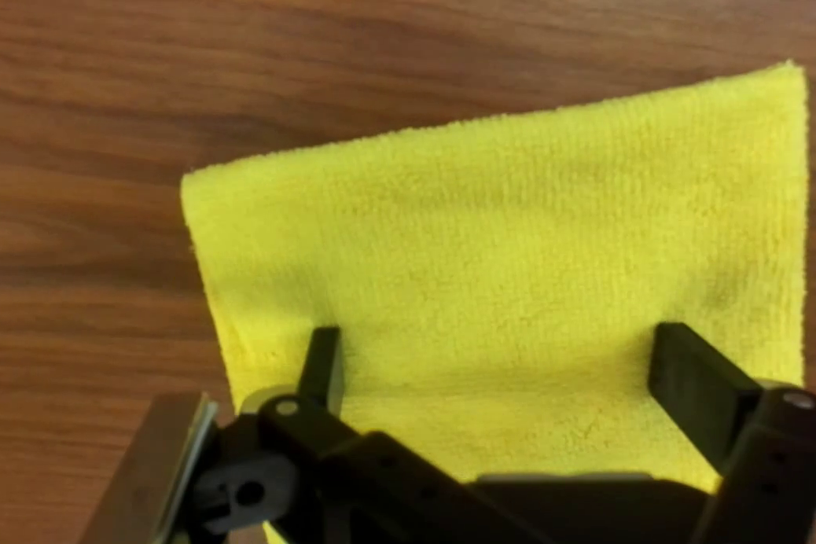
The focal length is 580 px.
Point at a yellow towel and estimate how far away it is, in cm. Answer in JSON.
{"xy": [498, 240], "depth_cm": 14.7}
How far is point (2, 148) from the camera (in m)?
0.146
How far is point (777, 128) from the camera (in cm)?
13.8
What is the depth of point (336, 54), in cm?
14.0
